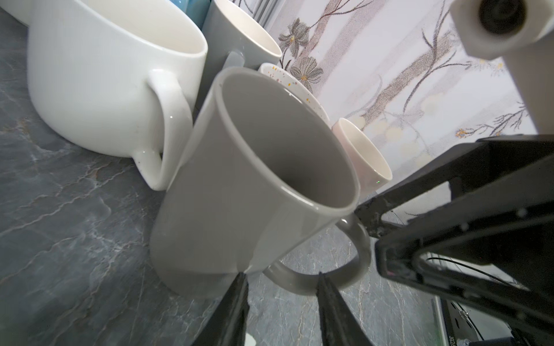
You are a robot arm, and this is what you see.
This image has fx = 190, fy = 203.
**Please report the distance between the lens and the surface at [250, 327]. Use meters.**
0.134 m.

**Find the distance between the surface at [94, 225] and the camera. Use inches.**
4.5 in.

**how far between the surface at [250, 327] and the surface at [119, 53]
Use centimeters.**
I'd say 17.3 cm.

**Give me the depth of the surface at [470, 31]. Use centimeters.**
About 8.7 cm.

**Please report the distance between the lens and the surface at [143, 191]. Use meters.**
0.143 m.

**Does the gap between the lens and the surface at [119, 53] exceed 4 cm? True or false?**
true

